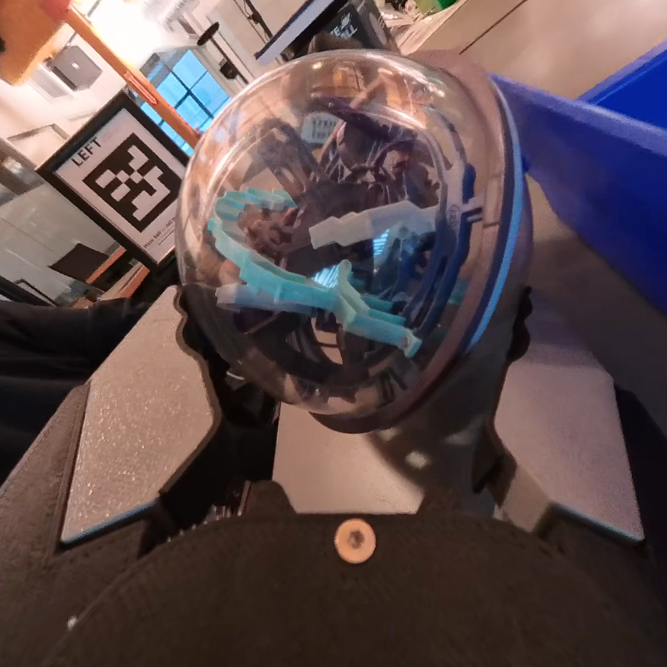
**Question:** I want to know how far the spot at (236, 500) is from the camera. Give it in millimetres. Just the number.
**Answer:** 331

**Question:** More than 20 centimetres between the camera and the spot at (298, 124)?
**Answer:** no

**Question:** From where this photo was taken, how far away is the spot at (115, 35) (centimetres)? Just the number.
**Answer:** 487.8

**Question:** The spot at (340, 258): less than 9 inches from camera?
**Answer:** yes

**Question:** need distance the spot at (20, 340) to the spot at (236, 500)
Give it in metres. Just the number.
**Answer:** 0.310

